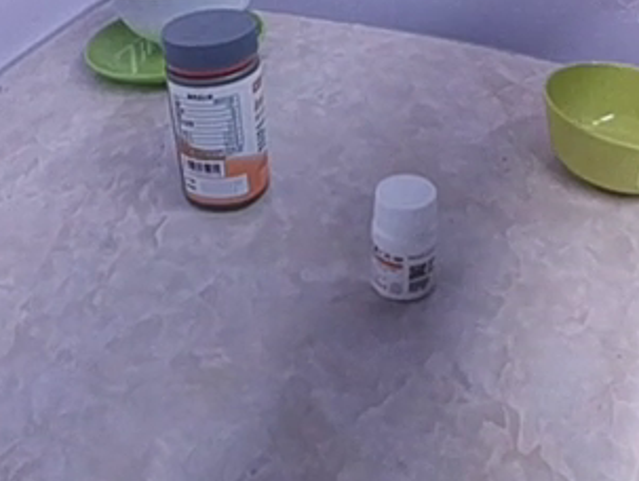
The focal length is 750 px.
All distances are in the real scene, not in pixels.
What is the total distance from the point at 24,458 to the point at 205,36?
8.98 inches

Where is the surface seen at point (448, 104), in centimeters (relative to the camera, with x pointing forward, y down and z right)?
(53.3, -10.0, 9.2)

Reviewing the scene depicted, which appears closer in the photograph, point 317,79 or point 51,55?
point 317,79

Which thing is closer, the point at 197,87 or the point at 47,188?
the point at 197,87

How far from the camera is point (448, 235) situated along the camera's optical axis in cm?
41.8

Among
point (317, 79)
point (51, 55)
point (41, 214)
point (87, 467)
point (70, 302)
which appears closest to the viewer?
point (87, 467)

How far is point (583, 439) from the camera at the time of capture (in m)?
0.307

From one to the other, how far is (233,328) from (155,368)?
4.4 cm

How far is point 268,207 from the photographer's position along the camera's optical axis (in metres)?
0.443

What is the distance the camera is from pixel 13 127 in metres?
0.538

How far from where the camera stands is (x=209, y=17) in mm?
399

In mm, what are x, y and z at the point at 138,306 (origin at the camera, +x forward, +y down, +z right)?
(381, 33, -95)

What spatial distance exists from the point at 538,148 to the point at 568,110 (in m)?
0.033

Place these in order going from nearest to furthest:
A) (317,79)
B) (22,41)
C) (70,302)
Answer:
(70,302) → (317,79) → (22,41)

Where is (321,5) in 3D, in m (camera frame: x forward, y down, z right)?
(0.742, -0.242, 0.000)

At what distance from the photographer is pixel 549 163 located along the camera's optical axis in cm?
47.3

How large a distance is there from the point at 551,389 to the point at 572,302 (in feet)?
0.200

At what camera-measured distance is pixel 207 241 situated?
0.420 metres

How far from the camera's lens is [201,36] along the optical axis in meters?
0.382

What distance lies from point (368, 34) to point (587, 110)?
224 mm

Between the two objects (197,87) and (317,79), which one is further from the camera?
(317,79)

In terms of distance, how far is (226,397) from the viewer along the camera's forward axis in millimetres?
334

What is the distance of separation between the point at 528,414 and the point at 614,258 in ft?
0.421
